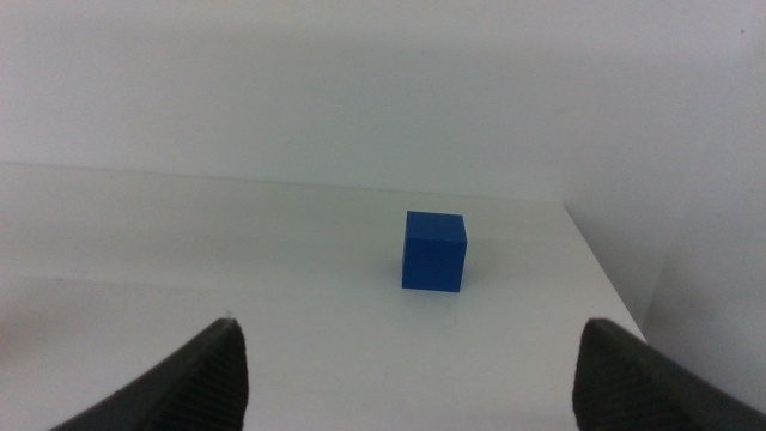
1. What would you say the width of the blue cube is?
5.0 cm
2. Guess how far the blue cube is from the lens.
44.1 cm
